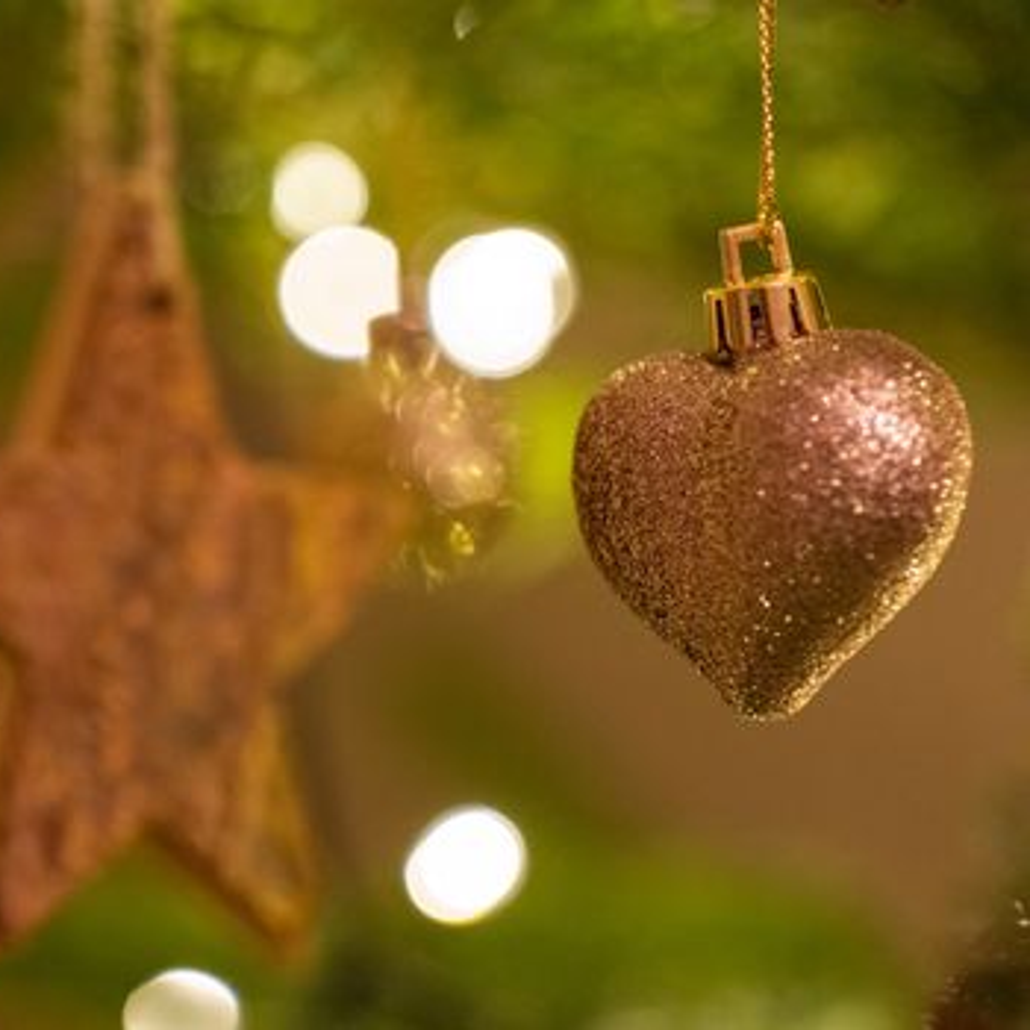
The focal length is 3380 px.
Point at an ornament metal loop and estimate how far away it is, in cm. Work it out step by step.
Position in the image: (760, 295)
Edge pixels: (760, 225), (760, 348)
Span in the image = 348 - 225 = 123 px
Actual span ~ 1.2 cm
Depth = focal length * actual span / span in the image = 3380 * 1.2 / 123 = 33.0 cm
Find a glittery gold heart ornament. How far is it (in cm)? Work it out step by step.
Position in the image: (772, 498)
Edge pixels: (619, 592), (952, 386)
Span in the image = sqrt((952 - 619)**2 + (592 - 386)**2) = 392 px
Actual span ~ 3.8 cm
Depth = focal length * actual span / span in the image = 3380 * 3.8 / 392 = 32.8 cm
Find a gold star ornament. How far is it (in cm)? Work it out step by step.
Position in the image: (116, 604)
Edge pixels: (110, 186), (122, 846)
Span in the image = sqrt((122 - 110)**2 + (846 - 186)**2) = 660 px
Actual span ~ 8.2 cm
Depth = focal length * actual span / span in the image = 3380 * 8.2 / 660 = 42.0 cm
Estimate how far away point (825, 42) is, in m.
0.392
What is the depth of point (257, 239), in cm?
50.1
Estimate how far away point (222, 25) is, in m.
0.427
